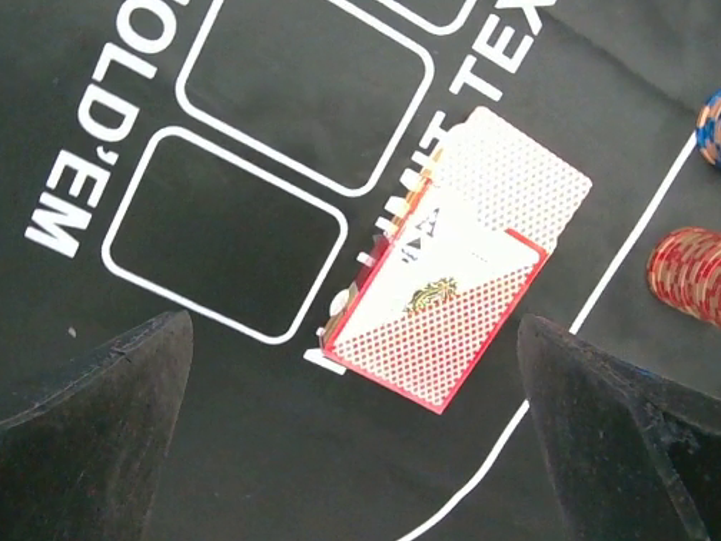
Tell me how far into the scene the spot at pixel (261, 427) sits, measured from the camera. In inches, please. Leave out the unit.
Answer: 11.0
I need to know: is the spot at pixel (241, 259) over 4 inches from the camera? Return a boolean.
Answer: true
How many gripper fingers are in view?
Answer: Two gripper fingers are in view.
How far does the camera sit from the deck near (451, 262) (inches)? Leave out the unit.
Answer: 9.6
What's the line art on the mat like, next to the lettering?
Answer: It has white outlines of rounded rectangles on a black background.
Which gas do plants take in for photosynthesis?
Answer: Carbon dioxide
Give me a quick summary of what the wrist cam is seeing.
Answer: A red-and-white playing card box with patterned cards sticking out lies on a black poker mat, with gripper fingers on either side and poker chips at the right edge.
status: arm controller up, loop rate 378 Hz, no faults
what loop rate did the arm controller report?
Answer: 378 Hz
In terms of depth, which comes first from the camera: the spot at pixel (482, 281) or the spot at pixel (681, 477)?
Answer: spot at pixel (681, 477)
